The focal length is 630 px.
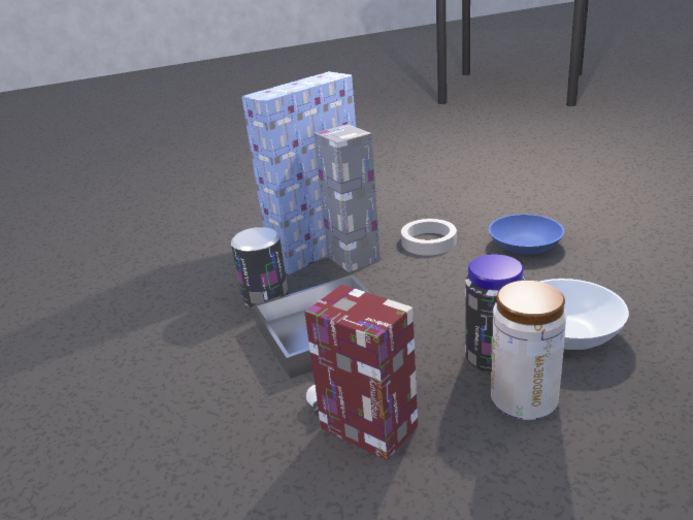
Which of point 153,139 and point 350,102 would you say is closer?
point 350,102

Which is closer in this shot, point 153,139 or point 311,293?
point 311,293

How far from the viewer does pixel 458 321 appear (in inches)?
35.84

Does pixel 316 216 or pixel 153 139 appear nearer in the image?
pixel 316 216

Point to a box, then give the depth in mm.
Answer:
(364, 368), 644 mm

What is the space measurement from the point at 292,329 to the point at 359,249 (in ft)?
0.672

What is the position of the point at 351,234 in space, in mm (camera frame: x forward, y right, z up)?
(1036, 8, 41)

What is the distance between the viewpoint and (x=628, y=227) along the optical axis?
1.120 metres

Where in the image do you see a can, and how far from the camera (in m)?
(259,265), 0.945 m

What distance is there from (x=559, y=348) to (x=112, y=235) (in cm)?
93.2

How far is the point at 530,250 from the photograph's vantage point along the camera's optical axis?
3.370ft

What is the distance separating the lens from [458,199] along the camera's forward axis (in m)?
1.291

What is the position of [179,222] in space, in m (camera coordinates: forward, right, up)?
(1.310, -0.343, 0.078)

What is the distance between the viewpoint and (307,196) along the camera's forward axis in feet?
3.447

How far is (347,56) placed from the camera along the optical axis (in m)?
2.731

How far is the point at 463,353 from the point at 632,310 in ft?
0.868

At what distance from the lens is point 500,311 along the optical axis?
0.680m

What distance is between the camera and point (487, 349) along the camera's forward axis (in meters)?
0.781

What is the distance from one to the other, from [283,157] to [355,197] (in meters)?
0.130

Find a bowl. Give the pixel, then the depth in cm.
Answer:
[526,233], 111.8 cm
